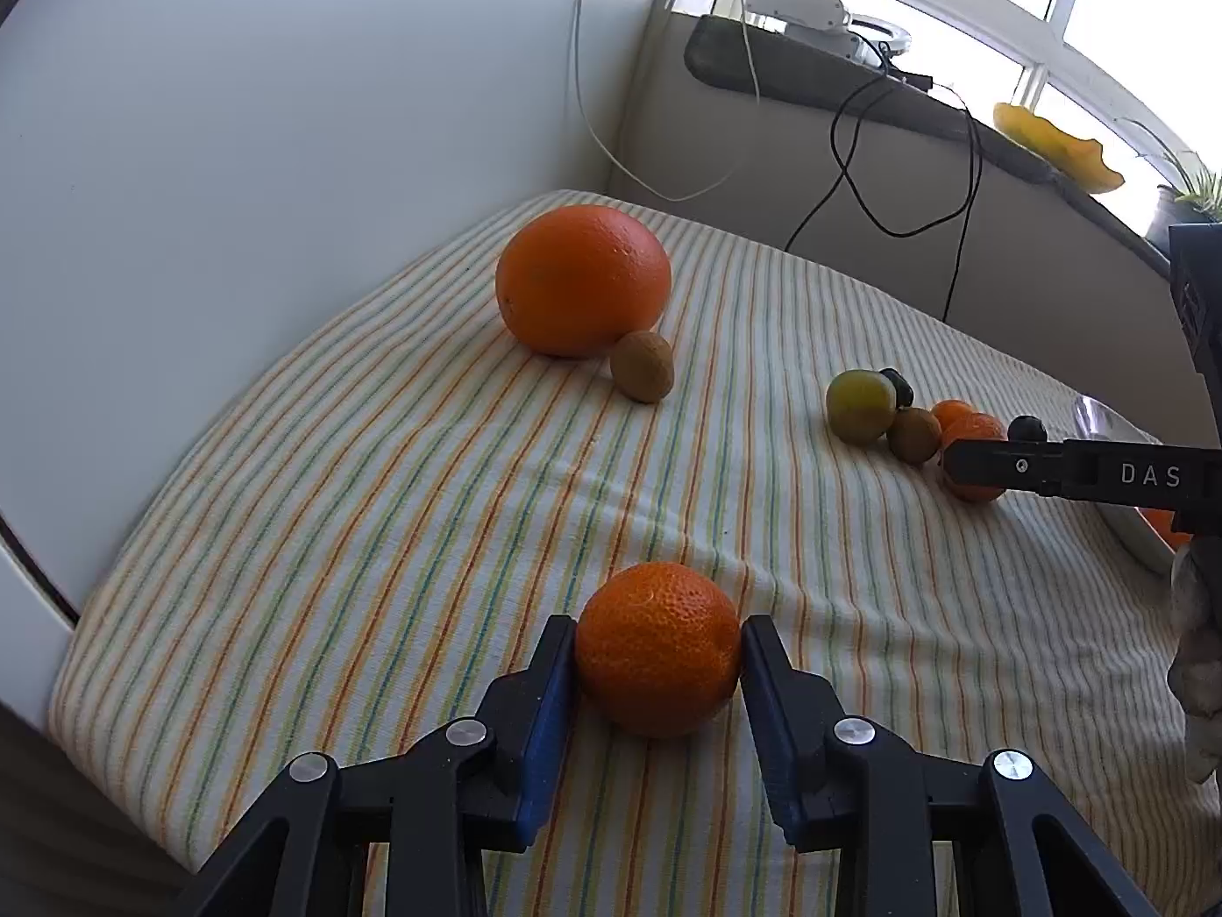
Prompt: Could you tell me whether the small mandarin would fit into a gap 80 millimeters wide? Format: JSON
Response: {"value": true}

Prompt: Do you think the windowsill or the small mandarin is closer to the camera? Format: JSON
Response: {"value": "small mandarin"}

